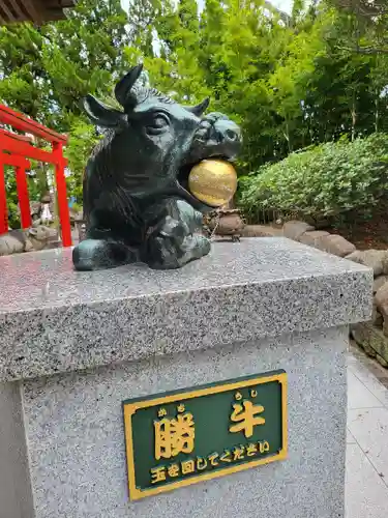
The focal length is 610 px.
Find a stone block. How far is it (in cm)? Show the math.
Location: (335, 245)
Edges: (318, 241), (355, 250)
Size in the image = sqrt((355 - 318)**2 + (250 - 241)**2) = 38 px
Physical size ~ 21.1 cm
Distance from the camera = focal length * physical size / size in the image = 610 * 21.1 / 38 = 338.7 cm
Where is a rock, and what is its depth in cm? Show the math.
Location: (261, 231)
Edges: (241, 230), (281, 232)
Size in the image = sqrt((281 - 241)**2 + (232 - 230)**2) = 40 px
Physical size ~ 29.9 cm
Distance from the camera = focal length * physical size / size in the image = 610 * 29.9 / 40 = 456.0 cm
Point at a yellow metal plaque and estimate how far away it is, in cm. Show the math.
Location: (204, 433)
Edges: (127, 458), (285, 406)
Size in the image = sqrt((285 - 127)**2 + (458 - 406)**2) = 166 px
Physical size ~ 40.6 cm
Distance from the camera = focal length * physical size / size in the image = 610 * 40.6 / 166 = 149.2 cm
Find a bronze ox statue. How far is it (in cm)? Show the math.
Location: (149, 177)
Edges: (126, 262), (168, 96)
Size in the image = sqrt((168 - 126)**2 + (262 - 96)**2) = 171 px
Physical size ~ 43.2 cm
Distance from the camera = focal length * physical size / size in the image = 610 * 43.2 / 171 = 154.1 cm
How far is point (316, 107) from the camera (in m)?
5.281
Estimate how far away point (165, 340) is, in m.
1.421
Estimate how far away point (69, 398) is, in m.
1.427
